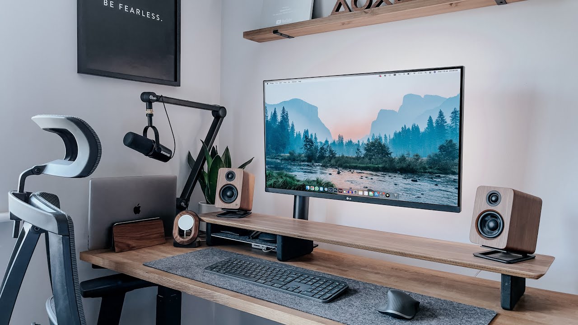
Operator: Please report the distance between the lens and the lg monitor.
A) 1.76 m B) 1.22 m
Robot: A) 1.76 m
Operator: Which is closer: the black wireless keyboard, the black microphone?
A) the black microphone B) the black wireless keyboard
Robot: B) the black wireless keyboard
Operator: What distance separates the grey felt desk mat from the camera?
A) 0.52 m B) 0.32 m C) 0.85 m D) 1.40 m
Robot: D) 1.40 m
